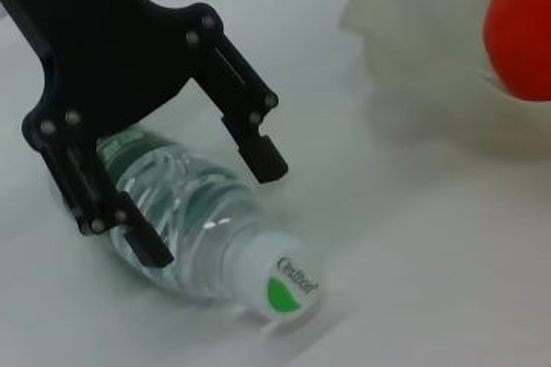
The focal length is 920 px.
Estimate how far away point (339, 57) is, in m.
0.566
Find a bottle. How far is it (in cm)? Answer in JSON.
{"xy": [233, 256], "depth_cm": 36.8}
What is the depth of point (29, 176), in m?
0.588
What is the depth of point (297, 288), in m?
0.360
